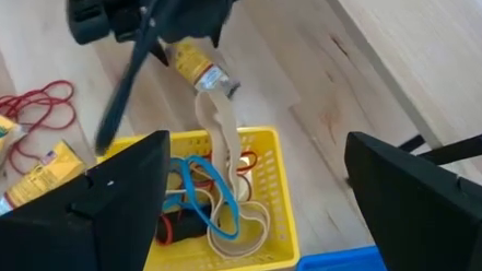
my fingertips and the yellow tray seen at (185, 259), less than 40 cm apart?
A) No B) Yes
B

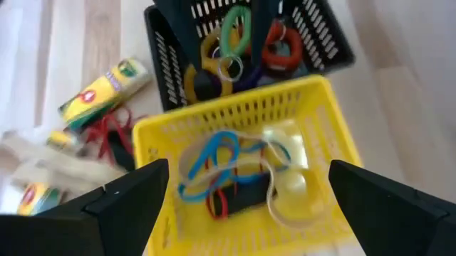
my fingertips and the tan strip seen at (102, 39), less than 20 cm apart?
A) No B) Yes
A

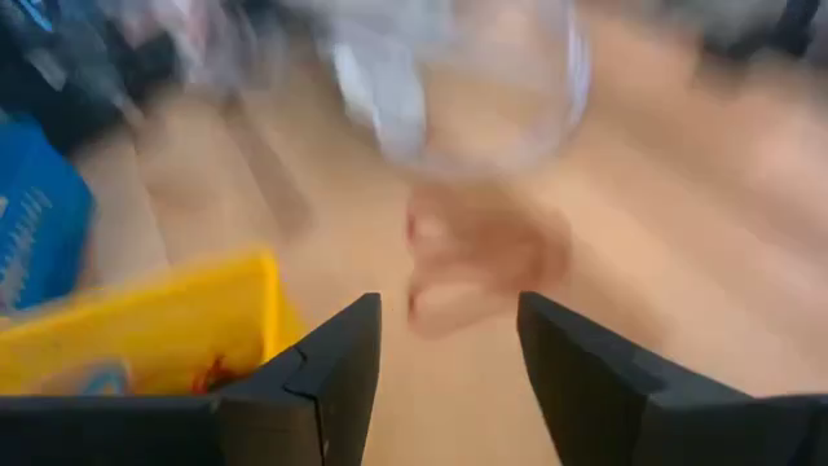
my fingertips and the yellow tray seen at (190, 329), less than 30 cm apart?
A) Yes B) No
A

